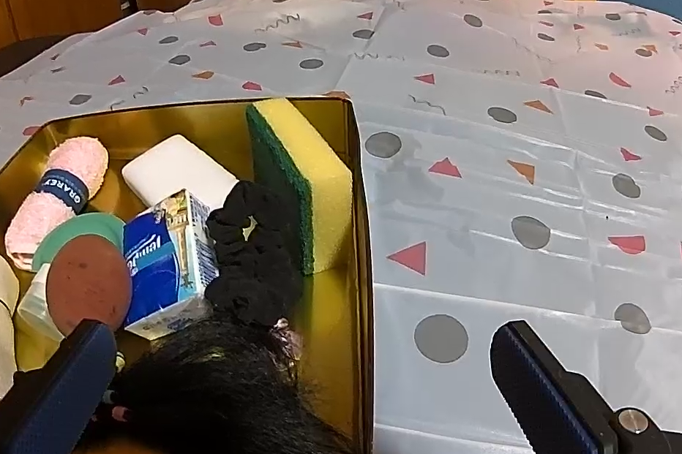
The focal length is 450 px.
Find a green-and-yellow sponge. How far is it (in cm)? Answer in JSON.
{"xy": [306, 185], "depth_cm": 22.9}
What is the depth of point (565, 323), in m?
0.229
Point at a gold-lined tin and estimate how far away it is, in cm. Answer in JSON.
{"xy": [365, 265], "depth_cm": 20.6}
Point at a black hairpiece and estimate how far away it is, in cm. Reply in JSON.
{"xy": [226, 419], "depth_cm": 16.9}
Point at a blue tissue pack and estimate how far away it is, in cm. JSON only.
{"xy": [167, 265], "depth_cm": 22.5}
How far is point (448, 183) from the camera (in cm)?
33.0
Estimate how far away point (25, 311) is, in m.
0.221
